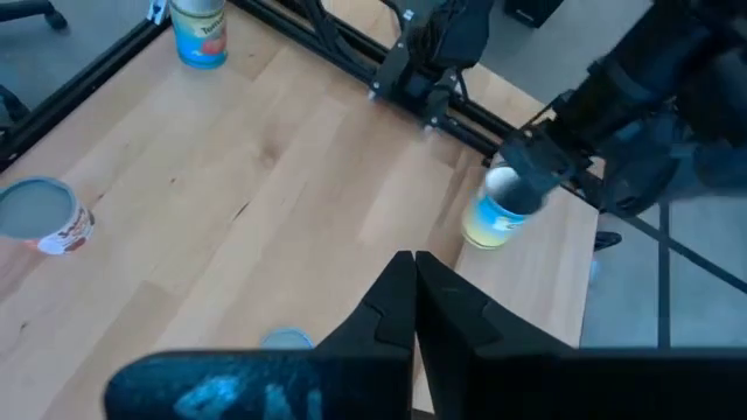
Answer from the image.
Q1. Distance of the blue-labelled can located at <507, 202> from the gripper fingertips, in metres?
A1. Approx. 0.316 m

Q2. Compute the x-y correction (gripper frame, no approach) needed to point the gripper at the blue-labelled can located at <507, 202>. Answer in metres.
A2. Right: 0.130 m and down: 0.079 m

